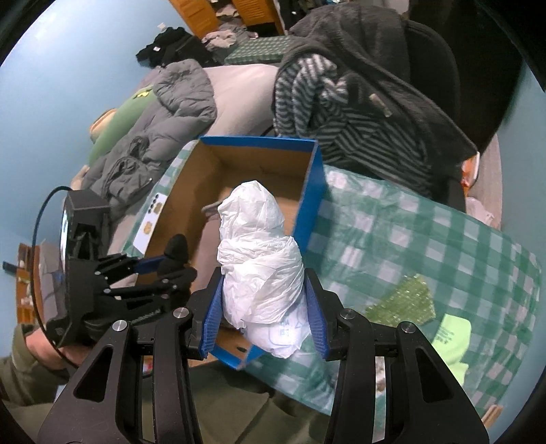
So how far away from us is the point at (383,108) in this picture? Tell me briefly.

Roughly 35.1 centimetres from the viewpoint.

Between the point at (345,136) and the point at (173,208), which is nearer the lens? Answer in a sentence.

Pretty sure it's the point at (173,208).

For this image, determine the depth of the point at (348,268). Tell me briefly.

Depth: 29.9 centimetres.

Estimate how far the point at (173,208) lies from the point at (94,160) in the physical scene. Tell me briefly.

Estimated: 153.7 centimetres.

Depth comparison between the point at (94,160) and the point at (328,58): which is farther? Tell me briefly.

Probably the point at (94,160).

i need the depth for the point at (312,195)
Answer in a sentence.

That's 28.8 centimetres.

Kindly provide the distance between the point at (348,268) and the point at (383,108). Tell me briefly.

Around 34.3 centimetres, point to point.

